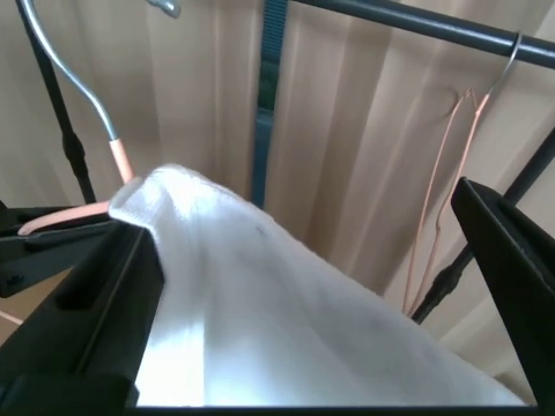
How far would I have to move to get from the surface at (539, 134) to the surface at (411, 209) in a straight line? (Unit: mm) 290 millimetres.
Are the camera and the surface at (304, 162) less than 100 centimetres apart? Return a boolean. True
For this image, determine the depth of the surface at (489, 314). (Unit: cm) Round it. 94 centimetres.
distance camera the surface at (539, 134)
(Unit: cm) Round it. 59 centimetres.
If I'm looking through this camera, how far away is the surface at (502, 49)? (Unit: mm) 416 millimetres.
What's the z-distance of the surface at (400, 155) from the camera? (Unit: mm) 732 millimetres.
